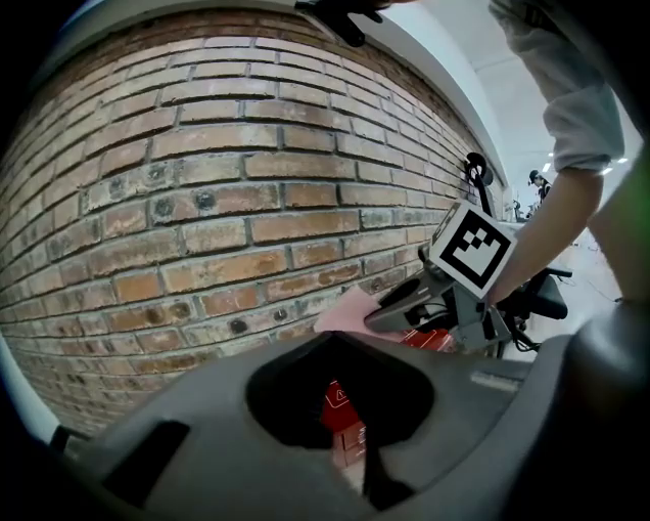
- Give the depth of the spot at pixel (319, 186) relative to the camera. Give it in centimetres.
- Approximately 29.2 centimetres
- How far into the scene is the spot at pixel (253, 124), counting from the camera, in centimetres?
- Approximately 21.1 centimetres
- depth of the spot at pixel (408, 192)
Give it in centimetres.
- Approximately 41.6 centimetres
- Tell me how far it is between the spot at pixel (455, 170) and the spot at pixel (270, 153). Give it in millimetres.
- Approximately 854 millimetres
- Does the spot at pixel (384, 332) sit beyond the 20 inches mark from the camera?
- No
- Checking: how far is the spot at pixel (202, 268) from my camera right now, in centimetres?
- Approximately 22.7 centimetres
